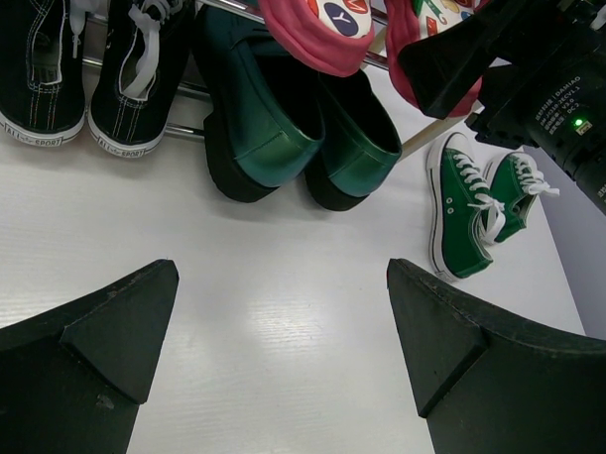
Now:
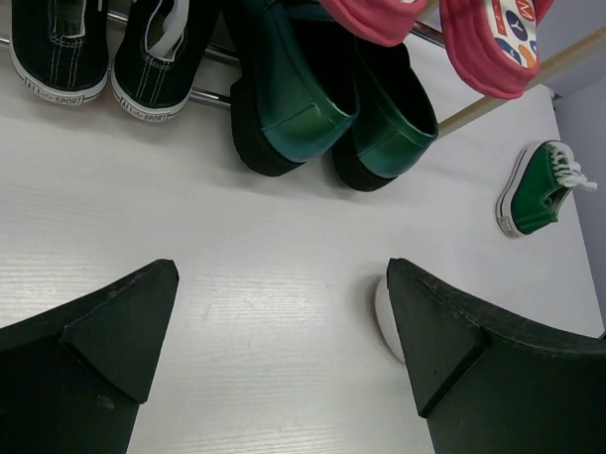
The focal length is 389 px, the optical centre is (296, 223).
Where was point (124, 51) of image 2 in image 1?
[100, 93]
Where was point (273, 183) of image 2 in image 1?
[249, 209]
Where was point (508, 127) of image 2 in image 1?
[472, 142]
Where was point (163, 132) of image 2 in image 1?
[140, 167]
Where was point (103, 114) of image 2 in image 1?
[82, 153]
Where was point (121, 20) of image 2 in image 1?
[96, 65]
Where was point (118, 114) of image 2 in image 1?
[97, 152]
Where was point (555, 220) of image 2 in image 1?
[524, 226]
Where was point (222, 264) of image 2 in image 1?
[205, 290]
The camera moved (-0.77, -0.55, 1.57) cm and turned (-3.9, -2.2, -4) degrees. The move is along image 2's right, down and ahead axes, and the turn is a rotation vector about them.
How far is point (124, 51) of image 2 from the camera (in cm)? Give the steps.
In image 1: (100, 93)
Lens distortion: small
With the camera's turn undone = (100, 93) rotated by (3.9, 2.2, 4) degrees = (124, 52)
Shift in y = 52 - 51 = 1 px, too small to triangulate
Estimated depth ≈ 30.1 cm
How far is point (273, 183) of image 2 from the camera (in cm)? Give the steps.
In image 1: (249, 209)
Lens distortion: small
With the camera's turn undone = (249, 209) rotated by (3.9, 2.2, 4) degrees = (266, 180)
Shift in x = 266 - 273 = -7 px, too small to triangulate
Estimated depth ≈ 42.1 cm
